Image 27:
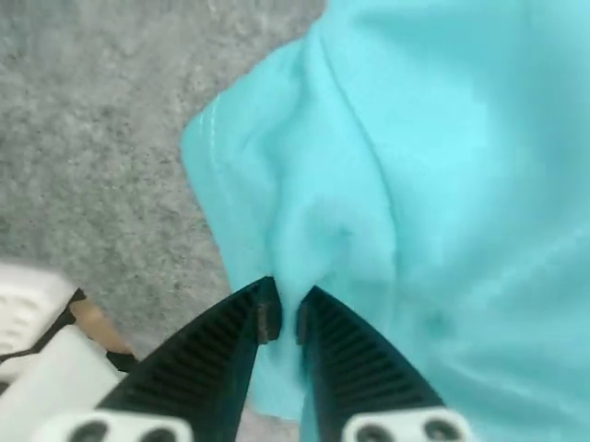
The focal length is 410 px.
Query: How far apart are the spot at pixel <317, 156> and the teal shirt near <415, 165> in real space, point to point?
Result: 0.026 meters
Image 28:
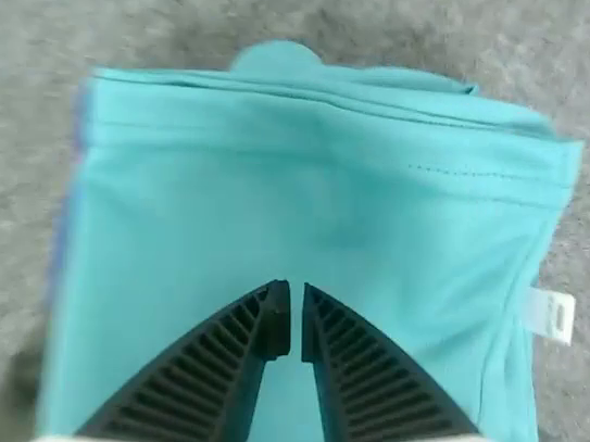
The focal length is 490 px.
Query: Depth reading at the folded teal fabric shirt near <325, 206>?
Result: 0.199 meters
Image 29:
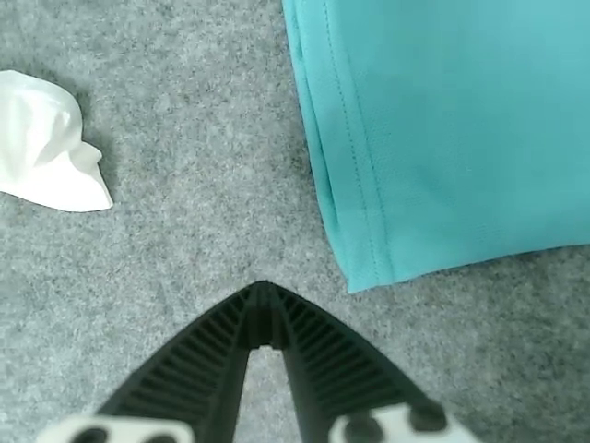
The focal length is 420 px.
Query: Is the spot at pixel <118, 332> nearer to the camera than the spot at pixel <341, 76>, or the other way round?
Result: the spot at pixel <341, 76>
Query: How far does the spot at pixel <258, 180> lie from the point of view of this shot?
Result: 0.185 meters
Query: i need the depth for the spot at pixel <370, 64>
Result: 0.171 meters
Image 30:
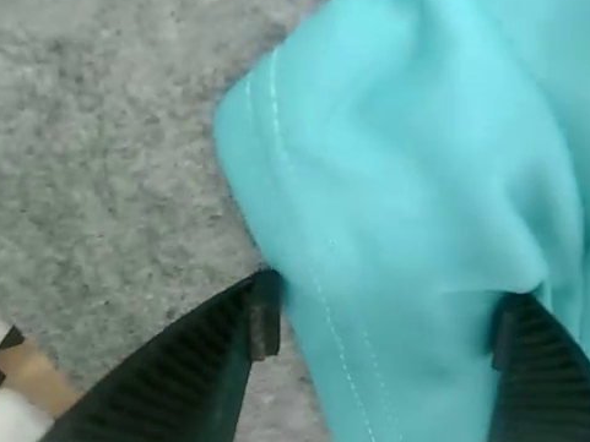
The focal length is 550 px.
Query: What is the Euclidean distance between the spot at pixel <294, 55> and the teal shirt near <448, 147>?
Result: 0.032 meters
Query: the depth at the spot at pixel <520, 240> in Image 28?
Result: 0.201 meters
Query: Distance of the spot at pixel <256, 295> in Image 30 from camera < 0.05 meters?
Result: nope
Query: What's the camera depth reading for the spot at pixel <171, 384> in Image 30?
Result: 0.095 meters
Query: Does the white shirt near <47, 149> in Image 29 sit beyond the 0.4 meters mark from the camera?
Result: nope
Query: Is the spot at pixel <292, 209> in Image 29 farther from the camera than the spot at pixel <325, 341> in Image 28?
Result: yep
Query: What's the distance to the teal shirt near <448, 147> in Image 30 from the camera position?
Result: 0.098 meters
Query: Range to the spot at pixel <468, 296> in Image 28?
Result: 0.197 meters
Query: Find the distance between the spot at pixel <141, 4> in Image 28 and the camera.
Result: 0.238 meters
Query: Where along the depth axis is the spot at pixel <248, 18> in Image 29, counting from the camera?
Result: 0.179 meters
